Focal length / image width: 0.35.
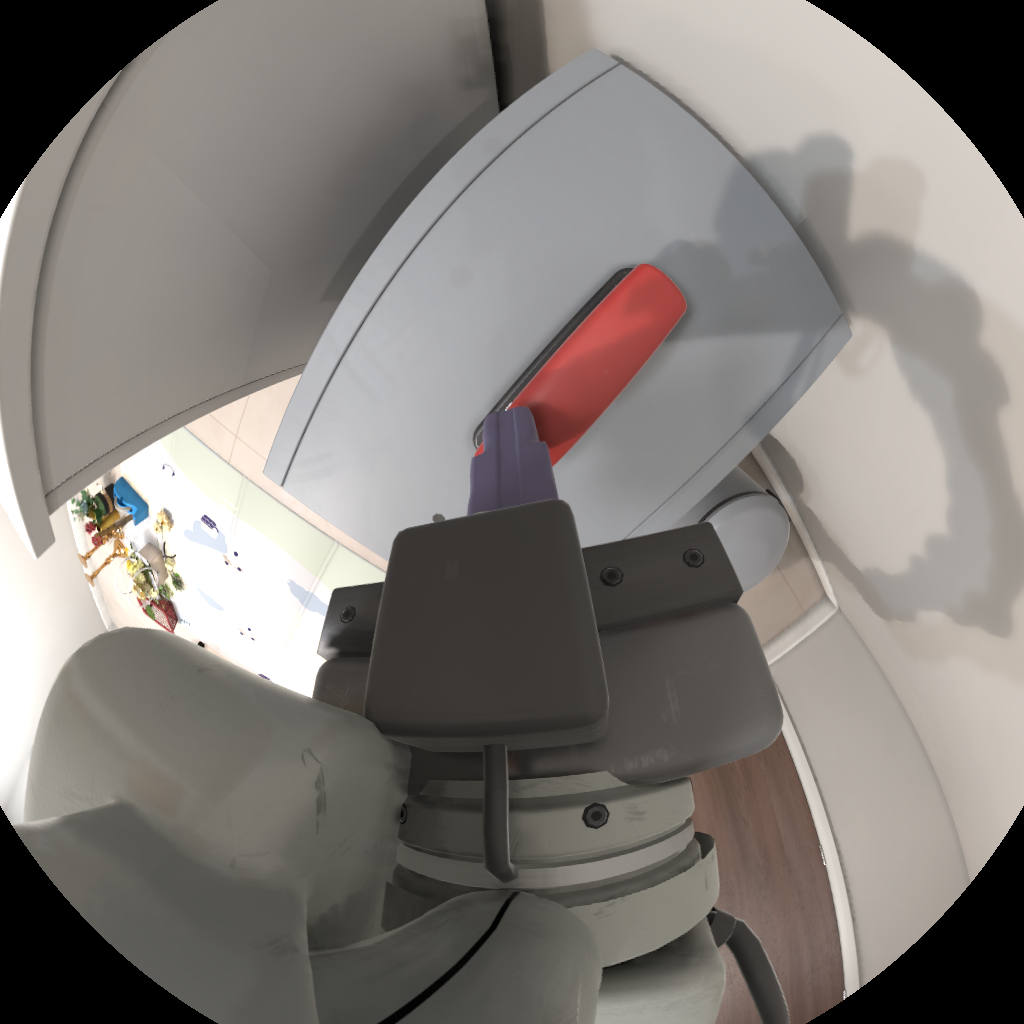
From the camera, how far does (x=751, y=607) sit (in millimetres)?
1177

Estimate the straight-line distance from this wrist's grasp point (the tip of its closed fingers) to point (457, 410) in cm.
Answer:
7.4

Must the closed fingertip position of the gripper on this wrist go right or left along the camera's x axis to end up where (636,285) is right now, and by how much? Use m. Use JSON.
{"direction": "right", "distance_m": 0.057}

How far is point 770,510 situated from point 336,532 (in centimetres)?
113.5

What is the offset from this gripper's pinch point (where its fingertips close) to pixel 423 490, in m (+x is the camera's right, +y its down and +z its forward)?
(-0.062, 0.019, 0.088)

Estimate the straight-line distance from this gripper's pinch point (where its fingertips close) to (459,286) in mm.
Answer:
102

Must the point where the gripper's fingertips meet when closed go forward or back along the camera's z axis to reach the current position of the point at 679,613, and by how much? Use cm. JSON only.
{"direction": "back", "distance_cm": 9.4}

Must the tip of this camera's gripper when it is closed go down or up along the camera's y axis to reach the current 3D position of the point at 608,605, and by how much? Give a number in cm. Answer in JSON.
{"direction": "down", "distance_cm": 5.1}

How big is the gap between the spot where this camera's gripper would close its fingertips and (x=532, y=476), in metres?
0.05

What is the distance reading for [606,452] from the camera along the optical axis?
0.23 metres

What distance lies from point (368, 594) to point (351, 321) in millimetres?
183

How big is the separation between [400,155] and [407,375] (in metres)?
0.23

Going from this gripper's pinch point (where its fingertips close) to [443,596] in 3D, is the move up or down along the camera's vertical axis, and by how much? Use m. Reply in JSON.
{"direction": "down", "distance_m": 0.046}

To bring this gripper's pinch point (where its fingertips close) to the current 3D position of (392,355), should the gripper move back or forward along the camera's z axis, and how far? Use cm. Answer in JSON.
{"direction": "forward", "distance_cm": 4.0}

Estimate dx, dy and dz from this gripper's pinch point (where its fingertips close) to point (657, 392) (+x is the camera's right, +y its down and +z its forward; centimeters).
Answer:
(9.1, -4.1, 4.8)

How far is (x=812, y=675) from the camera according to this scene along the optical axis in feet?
3.40

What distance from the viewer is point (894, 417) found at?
0.19 m

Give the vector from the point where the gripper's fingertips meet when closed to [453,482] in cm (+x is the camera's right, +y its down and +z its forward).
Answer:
(-4.0, 1.4, 8.4)

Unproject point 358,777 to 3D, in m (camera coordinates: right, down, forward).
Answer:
(-0.016, 0.028, 0.028)

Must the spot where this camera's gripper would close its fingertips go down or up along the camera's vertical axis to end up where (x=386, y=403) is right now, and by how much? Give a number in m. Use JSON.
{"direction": "up", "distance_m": 0.036}
